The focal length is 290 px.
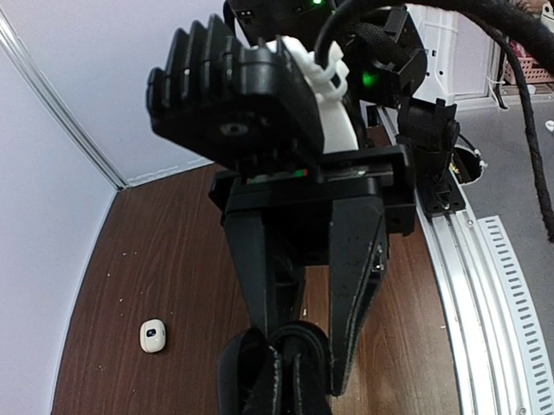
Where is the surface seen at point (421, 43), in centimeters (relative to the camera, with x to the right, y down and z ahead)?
(11.2, -14.2, 19.2)

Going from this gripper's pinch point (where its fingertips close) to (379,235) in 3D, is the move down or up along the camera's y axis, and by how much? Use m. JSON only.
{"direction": "up", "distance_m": 0.045}

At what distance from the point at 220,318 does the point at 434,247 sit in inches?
12.92

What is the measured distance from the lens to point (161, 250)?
1.746 ft

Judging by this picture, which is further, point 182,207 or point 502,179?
point 182,207

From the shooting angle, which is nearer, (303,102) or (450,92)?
(303,102)

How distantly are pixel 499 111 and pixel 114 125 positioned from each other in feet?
2.967

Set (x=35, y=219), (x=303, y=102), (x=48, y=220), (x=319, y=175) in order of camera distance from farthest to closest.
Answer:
1. (x=48, y=220)
2. (x=35, y=219)
3. (x=319, y=175)
4. (x=303, y=102)

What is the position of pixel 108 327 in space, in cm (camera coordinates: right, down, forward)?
(-33.2, 20.9, 45.5)

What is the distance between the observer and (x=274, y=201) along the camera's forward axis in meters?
0.123

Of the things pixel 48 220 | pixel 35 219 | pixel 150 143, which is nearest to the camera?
pixel 35 219

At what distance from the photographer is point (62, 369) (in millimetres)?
421

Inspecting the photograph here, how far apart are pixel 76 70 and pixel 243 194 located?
26.54 inches

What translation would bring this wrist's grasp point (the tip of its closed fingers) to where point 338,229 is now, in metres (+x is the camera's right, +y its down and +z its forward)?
(0.020, -0.048, 0.016)

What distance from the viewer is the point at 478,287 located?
0.319 metres

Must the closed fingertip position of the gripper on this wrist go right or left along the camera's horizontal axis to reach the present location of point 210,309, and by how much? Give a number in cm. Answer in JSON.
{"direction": "left", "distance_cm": 11.4}

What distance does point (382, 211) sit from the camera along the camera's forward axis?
0.352 feet

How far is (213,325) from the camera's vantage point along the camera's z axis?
1.329 ft

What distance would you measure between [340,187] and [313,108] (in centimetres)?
4.4

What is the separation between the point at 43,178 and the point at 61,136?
0.133 meters

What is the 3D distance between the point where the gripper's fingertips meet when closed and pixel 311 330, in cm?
1.6

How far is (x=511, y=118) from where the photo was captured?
0.465m

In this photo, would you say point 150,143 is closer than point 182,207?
No

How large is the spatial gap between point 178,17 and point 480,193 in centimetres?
62.1

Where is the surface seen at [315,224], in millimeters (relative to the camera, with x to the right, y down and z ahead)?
(14, 4, 132)

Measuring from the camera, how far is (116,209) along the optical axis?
67.6 cm

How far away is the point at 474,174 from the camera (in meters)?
0.420
